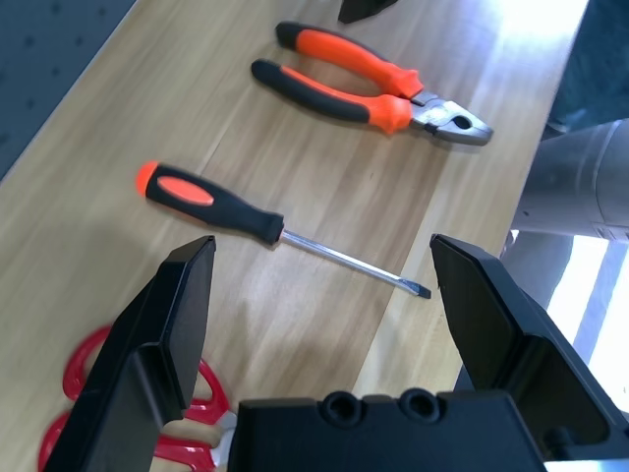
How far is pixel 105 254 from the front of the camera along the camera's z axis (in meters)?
0.240

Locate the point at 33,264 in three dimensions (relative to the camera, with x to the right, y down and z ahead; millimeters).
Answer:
(-168, 15, 234)

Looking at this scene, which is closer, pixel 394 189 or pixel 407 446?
pixel 407 446

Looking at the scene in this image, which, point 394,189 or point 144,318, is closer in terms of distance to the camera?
point 144,318

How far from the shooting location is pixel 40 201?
0.243 meters

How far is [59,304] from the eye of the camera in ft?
0.755

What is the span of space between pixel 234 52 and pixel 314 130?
0.083 m

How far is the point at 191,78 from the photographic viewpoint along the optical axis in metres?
0.269

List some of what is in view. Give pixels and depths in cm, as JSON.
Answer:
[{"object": "scissors", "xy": [74, 371], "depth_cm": 21.5}, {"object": "screwdriver", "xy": [231, 211], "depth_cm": 23.5}]

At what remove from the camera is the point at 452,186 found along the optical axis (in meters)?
0.252

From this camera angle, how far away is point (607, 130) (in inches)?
13.38

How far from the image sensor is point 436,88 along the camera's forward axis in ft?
0.892

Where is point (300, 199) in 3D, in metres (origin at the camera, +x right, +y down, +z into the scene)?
(-0.008, -0.026, 0.251)

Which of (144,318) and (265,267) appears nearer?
(144,318)

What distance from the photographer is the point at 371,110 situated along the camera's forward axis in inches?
10.01

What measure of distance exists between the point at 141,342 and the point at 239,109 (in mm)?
217

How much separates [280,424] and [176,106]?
25.2cm

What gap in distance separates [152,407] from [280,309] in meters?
0.154
